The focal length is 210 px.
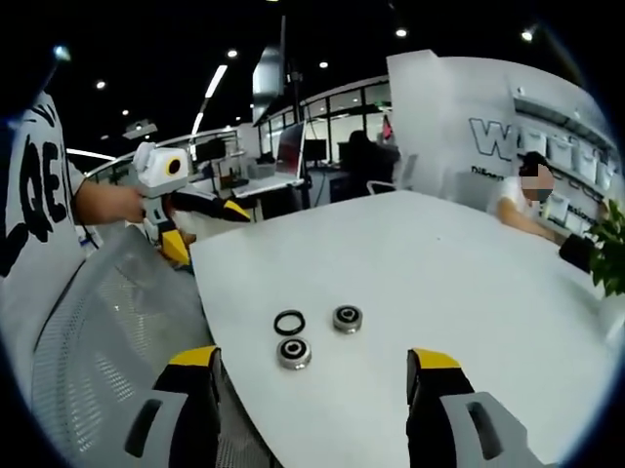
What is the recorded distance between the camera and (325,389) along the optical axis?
0.191 meters

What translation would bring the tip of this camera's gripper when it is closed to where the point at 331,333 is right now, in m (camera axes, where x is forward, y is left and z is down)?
(0.140, -0.020, 0.055)

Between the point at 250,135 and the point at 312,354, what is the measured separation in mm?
5113

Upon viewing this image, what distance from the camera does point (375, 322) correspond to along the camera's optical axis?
0.915 feet

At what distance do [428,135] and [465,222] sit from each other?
179.4 centimetres

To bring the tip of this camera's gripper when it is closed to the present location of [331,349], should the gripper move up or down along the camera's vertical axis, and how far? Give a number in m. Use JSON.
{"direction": "down", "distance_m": 0.068}

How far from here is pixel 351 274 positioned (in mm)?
394

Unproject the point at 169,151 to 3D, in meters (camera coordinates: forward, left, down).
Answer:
(0.207, 0.198, -0.133)

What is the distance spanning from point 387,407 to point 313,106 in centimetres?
463.9

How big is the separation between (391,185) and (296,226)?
56.84 inches

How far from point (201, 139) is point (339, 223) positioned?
16.220 ft

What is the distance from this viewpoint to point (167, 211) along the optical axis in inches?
10.29

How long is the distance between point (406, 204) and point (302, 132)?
550mm

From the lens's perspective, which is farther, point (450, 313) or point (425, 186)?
point (425, 186)

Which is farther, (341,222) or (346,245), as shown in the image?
(341,222)

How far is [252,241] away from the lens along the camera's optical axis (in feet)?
1.831

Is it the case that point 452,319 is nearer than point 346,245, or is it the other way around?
point 452,319

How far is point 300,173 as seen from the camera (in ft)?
2.423

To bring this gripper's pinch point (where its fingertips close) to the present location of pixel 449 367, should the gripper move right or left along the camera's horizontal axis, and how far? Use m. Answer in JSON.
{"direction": "right", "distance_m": 0.063}

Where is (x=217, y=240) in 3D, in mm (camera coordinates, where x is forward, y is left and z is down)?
(584, 297, -26)

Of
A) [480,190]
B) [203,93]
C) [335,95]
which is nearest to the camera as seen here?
[480,190]

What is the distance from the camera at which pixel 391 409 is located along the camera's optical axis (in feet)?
0.519

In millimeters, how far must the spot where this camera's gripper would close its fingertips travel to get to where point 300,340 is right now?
124

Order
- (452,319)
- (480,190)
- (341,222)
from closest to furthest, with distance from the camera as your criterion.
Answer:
(452,319), (341,222), (480,190)

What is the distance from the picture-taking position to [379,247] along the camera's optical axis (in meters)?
0.490

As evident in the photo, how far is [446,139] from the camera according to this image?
1.686 metres

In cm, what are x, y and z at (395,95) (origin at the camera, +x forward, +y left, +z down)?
(184.7, -99.3, -187.0)
